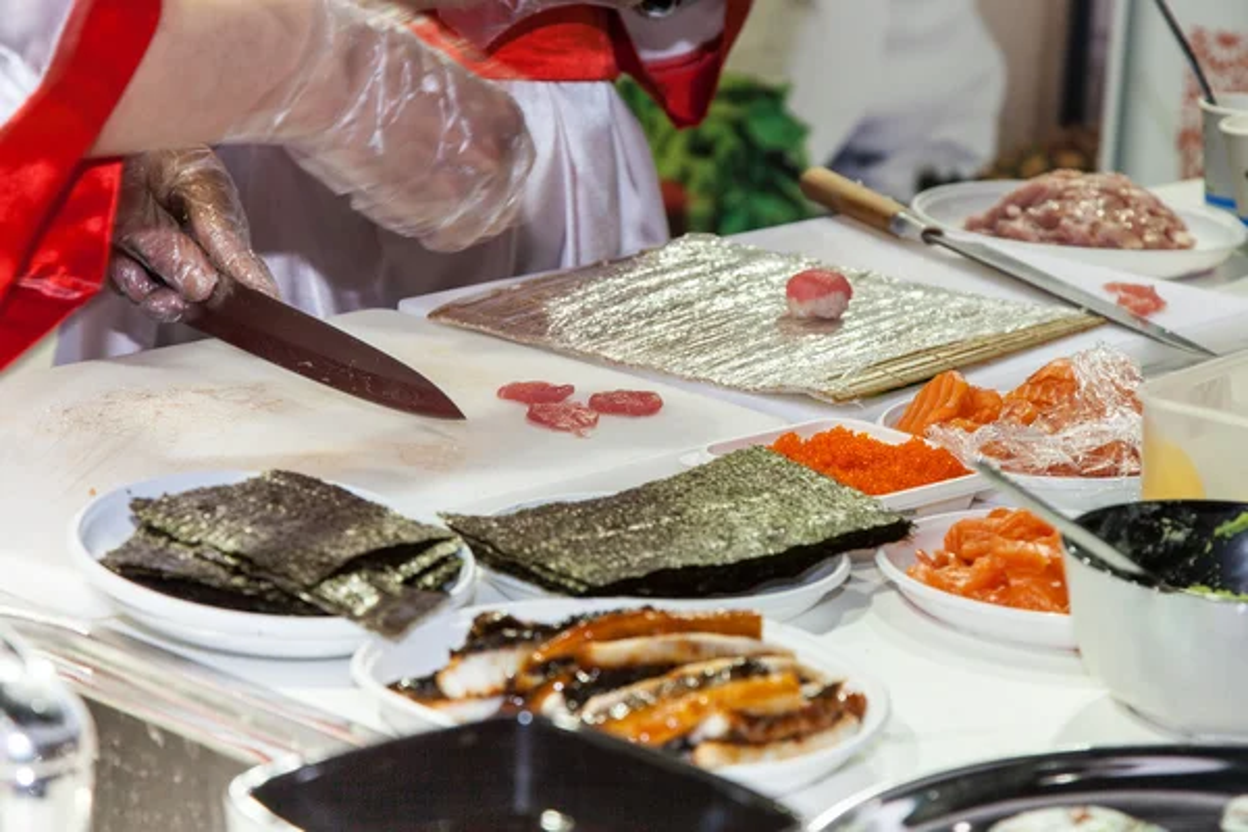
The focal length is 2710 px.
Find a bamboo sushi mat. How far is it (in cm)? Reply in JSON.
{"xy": [756, 329], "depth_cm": 146.9}
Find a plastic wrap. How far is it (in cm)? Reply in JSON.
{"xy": [1061, 421], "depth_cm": 126.1}
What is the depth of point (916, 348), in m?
1.42
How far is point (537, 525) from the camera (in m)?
1.13
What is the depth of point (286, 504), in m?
1.11
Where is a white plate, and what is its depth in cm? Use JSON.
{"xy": [456, 629], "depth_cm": 105.0}
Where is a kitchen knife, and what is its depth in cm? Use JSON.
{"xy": [976, 252], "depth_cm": 161.1}
